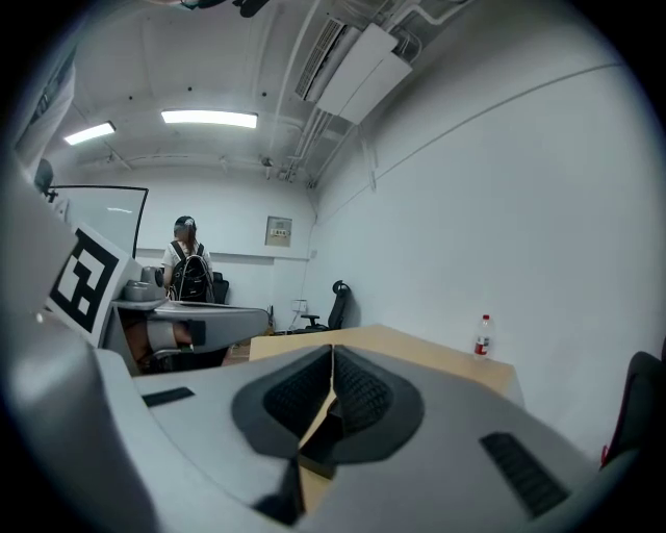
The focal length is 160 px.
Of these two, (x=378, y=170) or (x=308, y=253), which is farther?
(x=308, y=253)

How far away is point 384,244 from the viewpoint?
1355mm

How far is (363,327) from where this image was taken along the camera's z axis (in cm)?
121.5

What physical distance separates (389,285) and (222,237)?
2777 millimetres

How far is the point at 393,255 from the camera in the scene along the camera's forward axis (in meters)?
1.249

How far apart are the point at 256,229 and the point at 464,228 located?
2.948m

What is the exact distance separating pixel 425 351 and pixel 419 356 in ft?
0.259

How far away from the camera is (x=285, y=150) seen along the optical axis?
230.7 centimetres

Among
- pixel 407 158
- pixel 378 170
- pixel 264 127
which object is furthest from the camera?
pixel 264 127

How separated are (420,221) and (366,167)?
1.003m

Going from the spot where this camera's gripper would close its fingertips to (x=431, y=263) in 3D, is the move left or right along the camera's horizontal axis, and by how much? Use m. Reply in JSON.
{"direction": "right", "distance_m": 0.645}

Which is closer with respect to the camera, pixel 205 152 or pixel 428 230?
pixel 428 230

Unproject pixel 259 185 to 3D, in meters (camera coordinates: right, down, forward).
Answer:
(-1.466, -1.599, 2.701)

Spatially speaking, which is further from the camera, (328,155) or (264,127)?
(328,155)

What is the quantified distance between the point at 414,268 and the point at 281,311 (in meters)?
2.529

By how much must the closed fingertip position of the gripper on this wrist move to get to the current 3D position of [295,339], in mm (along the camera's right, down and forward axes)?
(-242, 405, 816)

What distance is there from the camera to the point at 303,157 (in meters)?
2.355

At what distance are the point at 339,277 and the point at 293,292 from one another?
1277 millimetres

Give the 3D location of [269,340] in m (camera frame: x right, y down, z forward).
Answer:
(-0.401, 0.451, 0.868)

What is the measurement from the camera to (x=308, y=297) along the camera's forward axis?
3.065 meters

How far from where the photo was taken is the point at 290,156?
2.269 m

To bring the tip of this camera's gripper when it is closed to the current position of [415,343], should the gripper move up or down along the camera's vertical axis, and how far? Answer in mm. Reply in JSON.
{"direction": "down", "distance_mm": 424}

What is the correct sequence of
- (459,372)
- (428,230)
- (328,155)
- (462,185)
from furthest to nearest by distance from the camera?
(328,155)
(428,230)
(462,185)
(459,372)

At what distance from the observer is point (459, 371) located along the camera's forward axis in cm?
50.9

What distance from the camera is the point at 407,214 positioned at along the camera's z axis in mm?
1133

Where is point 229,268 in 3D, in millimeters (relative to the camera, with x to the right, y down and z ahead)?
(-1870, 13, 2489)

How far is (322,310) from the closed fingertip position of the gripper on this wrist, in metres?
2.503
